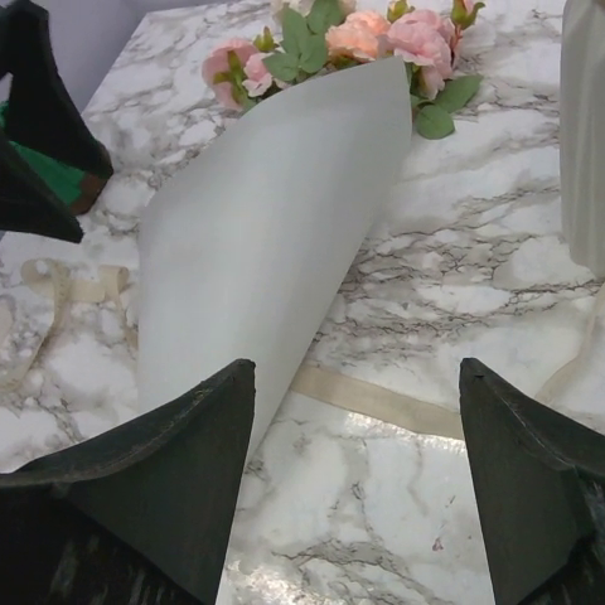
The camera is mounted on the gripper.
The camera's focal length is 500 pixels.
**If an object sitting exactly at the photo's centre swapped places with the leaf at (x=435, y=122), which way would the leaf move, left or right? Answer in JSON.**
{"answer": "left"}

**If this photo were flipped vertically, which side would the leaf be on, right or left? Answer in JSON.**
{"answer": "right"}

